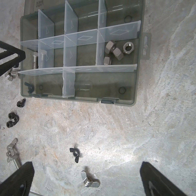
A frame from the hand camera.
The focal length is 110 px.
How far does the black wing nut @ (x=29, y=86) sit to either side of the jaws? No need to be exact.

Estimate: 17 cm left.

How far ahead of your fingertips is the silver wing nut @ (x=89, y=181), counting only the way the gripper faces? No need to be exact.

Still 11 cm.

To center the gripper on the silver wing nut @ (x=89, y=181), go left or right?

Right, as far as I can tell.

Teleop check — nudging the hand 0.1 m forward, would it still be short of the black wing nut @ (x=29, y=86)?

yes

